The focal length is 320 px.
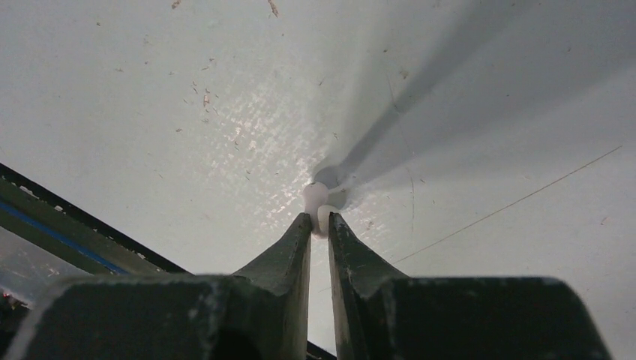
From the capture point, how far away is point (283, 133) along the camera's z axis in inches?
5.60

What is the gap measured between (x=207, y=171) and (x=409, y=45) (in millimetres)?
123

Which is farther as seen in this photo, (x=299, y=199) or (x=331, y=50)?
(x=299, y=199)

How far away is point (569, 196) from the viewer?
0.399 feet

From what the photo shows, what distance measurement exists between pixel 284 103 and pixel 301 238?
0.056 metres

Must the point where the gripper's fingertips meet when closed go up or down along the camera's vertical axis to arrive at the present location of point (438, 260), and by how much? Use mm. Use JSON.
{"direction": "down", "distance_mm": 25}

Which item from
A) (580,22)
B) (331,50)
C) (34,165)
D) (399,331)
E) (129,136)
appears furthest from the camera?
(34,165)

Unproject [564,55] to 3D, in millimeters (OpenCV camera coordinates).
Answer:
(70, -36, 91)

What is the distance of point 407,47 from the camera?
4.04 inches

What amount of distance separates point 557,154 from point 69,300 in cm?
13.6

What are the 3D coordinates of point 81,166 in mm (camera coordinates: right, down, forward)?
(-159, -10, 213)

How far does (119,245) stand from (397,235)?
0.248 metres

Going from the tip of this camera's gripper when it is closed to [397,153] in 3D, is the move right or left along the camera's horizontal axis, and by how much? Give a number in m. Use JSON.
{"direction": "right", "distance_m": 0.032}

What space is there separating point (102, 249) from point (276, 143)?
9.89 inches

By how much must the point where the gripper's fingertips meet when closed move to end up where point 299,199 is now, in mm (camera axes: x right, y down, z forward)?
(-11, -7, 20)

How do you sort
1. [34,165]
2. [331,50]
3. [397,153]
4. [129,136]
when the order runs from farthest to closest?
1. [34,165]
2. [129,136]
3. [397,153]
4. [331,50]

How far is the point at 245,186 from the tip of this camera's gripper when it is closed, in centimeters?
5.0

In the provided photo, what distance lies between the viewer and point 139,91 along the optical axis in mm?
150

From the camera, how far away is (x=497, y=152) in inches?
4.64

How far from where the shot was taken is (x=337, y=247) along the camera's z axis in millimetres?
101

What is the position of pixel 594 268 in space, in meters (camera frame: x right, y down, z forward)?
(0.122, 0.039, 0.142)

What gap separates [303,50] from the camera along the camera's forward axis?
0.114 meters

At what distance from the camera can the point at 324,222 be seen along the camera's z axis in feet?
0.524

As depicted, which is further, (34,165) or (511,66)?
(34,165)

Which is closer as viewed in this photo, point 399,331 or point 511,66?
point 399,331

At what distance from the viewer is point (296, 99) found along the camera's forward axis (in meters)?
0.128

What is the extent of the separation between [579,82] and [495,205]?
0.184 ft
